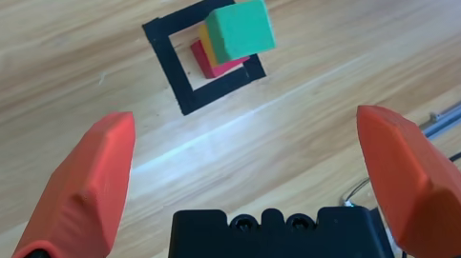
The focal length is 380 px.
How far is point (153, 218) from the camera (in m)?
0.387
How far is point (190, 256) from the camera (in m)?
0.071
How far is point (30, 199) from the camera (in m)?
0.357
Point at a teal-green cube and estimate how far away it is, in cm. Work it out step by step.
Pixel: (240, 29)
Edge pixels: (210, 38), (269, 21)
Span in the image = sqrt((269 - 210)^2 + (38 - 21)^2) = 61 px
Actual span ≈ 5.1 cm
Depth = focal length * actual span / span in the image = 380 * 5.1 / 61 = 31.8 cm
